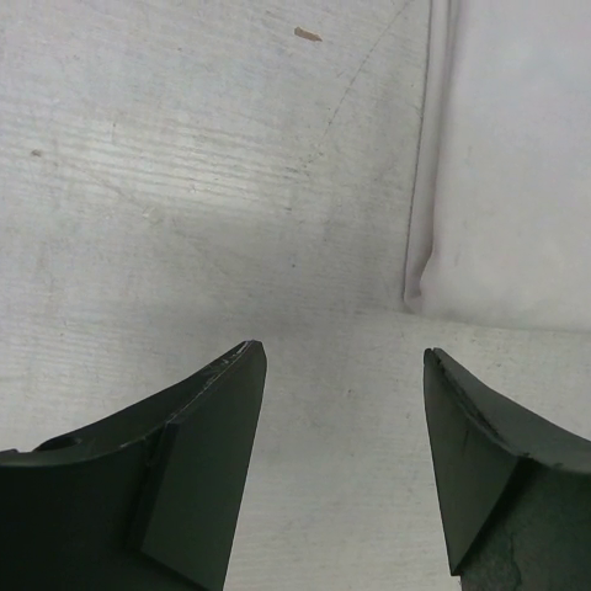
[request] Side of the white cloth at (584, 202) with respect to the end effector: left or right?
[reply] Right.
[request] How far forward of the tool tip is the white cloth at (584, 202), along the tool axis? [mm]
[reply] Around 128 millimeters.
